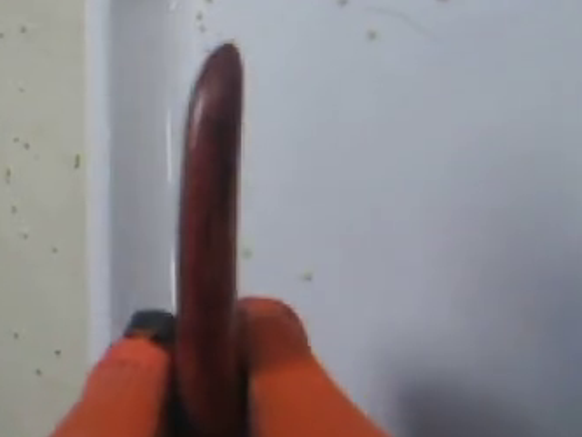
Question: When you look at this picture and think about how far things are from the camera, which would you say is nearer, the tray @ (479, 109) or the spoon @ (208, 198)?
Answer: The spoon

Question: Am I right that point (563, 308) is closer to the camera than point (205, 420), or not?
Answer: No

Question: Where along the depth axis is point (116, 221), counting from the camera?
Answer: About 199 mm

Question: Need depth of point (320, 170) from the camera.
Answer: About 172 mm

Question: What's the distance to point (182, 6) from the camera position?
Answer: About 189 mm

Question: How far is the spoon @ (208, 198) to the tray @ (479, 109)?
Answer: About 78 mm

